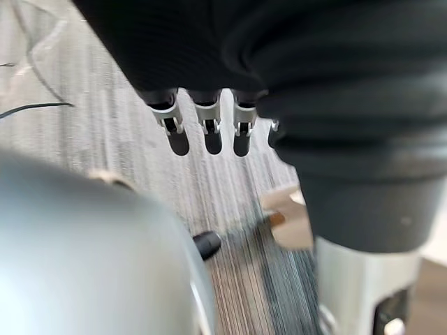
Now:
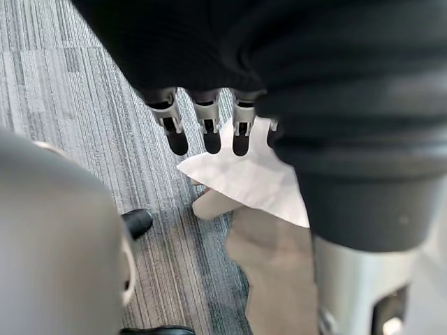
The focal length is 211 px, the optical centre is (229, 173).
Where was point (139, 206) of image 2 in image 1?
[209, 228]
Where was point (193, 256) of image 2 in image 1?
[259, 282]
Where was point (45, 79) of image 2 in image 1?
[133, 113]
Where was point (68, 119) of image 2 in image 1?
[151, 148]
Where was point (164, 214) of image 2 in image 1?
[231, 237]
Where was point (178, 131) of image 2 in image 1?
on the gripper
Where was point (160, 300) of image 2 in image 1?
[228, 325]
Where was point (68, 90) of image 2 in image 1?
[152, 122]
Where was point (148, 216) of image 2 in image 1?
[217, 239]
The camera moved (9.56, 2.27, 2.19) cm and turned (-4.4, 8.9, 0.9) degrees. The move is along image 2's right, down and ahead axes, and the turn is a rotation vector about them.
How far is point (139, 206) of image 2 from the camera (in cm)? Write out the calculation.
Match in image 1: (209, 228)
Lens distortion: small
Without the rotation = (209, 228) rotated by (4.4, -8.9, -0.9) degrees = (177, 213)
Parallax in x = 177 - 139 = 38 px
Pixels from centre = 177 - 229 = -52 px
Depth = (focal length * move right - pixels from centre * move ahead) / parallax = (211 * 9.56 - (-52) * 2.19) / 38 = (2017.16 - (-113.88)) / 38 = 2131.04 / 38 = 56.1 cm
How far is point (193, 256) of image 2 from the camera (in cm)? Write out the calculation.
Match in image 1: (259, 282)
Lens distortion: small
Without the rotation = (259, 282) rotated by (4.4, -8.9, -0.9) degrees = (227, 261)
Parallax in x = 227 - 193 = 34 px
Pixels from centre = 227 - 229 = -2 px
Depth = (focal length * move right - pixels from centre * move ahead) / parallax = (211 * 9.56 - (-2) * 2.19) / 34 = (2017.16 - (-4.38)) / 34 = 2021.54 / 34 = 59.5 cm
